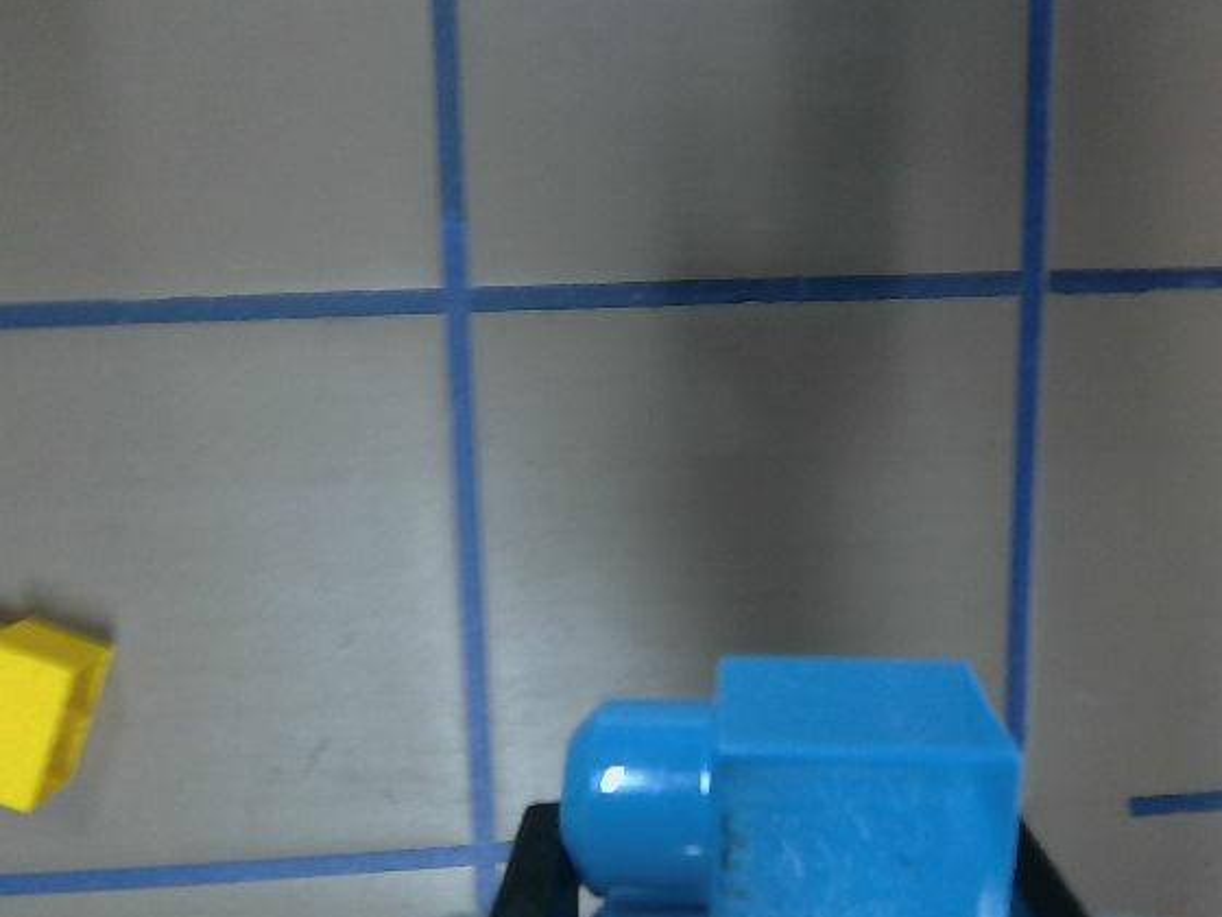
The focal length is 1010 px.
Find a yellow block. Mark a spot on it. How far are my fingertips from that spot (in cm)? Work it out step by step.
Where the fingertips would meet: pixel (782, 845), depth ~ 16.0 cm
Yellow block: pixel (51, 664), depth ~ 39.0 cm
Forward = object depth - fingertip depth = 39.0 - 16.0 = 23.0 cm
Right of the fingertips ~ -26.5 cm
Down from the fingertips ~ 1.3 cm
Total distance = sqrt(forward**2 + right**2 + down**2) = sqrt(23.0**2 + (-26.5)**2 + 1.3**2) = 35.1 cm
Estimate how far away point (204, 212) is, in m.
0.397
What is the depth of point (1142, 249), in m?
0.429
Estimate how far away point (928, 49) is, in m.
0.409
